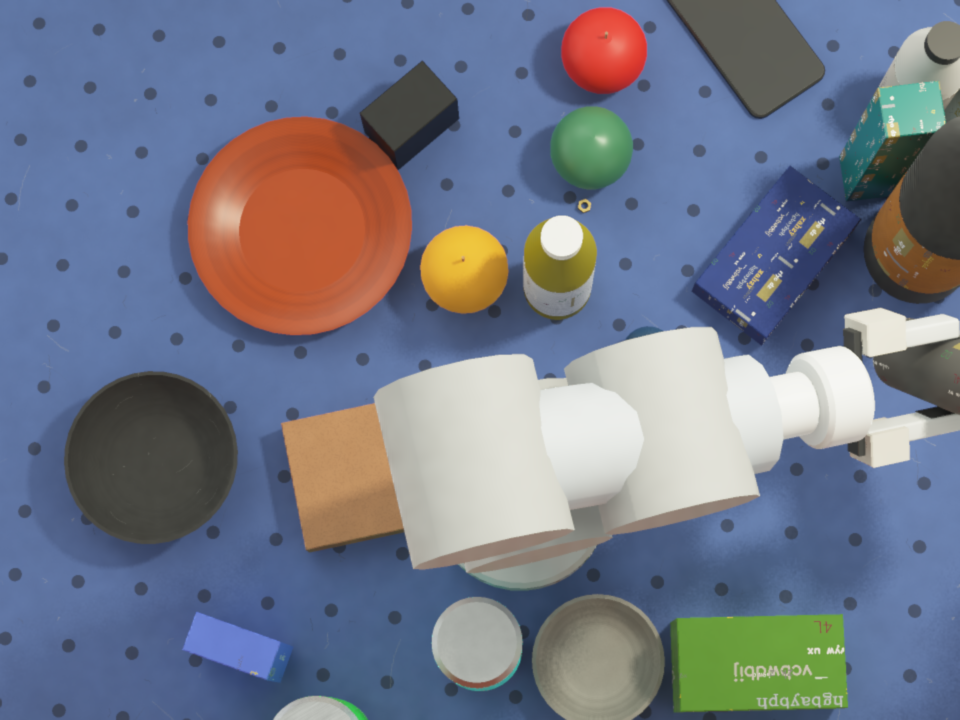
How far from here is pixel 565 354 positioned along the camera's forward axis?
1.620 m

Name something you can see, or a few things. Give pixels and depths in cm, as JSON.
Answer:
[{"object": "bottle", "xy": [559, 267], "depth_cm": 148.6}, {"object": "box", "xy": [890, 138], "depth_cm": 146.4}]

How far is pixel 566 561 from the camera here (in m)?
1.555

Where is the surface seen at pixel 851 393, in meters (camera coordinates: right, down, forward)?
(0.252, 0.023, 1.360)

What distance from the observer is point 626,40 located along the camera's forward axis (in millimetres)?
1603

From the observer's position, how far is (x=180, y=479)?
1604 mm

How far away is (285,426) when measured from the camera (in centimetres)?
158.8

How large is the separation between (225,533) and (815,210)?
0.536 meters

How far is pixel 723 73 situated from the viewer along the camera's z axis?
165.3 cm

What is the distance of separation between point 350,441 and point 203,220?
0.721 ft

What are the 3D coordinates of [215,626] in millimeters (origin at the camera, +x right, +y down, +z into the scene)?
(-197, 199, 1499)

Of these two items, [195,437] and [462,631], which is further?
[195,437]

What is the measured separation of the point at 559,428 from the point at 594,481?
0.142 feet

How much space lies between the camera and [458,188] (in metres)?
1.647

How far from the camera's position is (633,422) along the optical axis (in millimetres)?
1299

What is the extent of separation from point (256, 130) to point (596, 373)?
0.455 m

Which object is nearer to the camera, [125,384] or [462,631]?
[462,631]

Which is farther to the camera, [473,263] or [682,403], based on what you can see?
[473,263]
